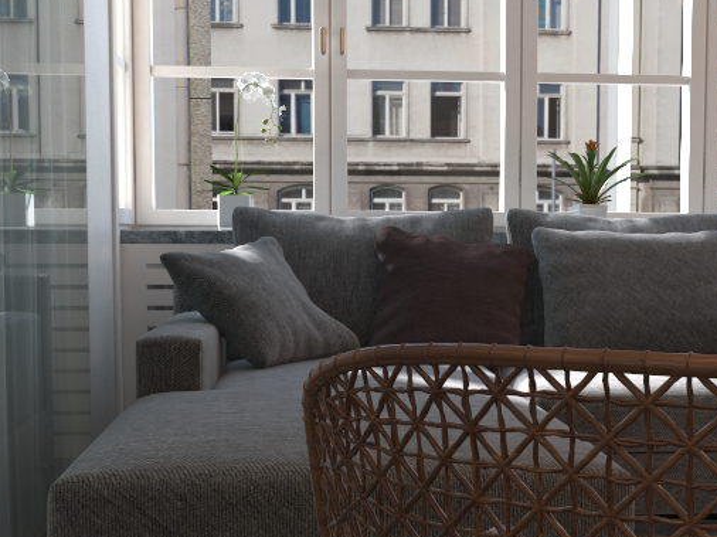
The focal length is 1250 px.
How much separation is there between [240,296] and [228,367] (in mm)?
250

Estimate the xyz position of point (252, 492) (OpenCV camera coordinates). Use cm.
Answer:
(-17, 36, 203)

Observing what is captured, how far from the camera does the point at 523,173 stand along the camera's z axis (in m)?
4.56

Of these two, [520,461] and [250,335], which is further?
[250,335]

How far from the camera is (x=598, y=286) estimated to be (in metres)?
3.73

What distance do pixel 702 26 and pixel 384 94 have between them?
55.9 m

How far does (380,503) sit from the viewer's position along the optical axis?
3.26 feet

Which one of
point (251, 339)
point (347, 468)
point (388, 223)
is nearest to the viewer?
point (347, 468)

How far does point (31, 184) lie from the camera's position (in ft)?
9.31

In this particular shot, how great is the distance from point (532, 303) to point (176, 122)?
58576mm

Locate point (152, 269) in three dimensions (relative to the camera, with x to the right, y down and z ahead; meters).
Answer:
(-0.68, 0.01, 4.20)

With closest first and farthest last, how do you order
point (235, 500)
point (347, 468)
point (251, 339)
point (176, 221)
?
point (347, 468)
point (235, 500)
point (251, 339)
point (176, 221)

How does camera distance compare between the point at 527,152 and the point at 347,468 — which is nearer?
the point at 347,468

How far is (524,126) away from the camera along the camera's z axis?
4552 mm

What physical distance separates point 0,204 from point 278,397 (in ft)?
2.28

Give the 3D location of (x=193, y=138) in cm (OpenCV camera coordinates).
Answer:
(-786, -621, 6115)

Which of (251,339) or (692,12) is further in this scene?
(692,12)

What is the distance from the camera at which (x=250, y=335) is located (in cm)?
338

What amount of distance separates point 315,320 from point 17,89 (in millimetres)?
1184

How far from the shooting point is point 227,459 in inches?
82.7

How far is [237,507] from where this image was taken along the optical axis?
203 cm

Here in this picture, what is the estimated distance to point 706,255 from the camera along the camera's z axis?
3.81 metres

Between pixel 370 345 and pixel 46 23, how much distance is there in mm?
1276
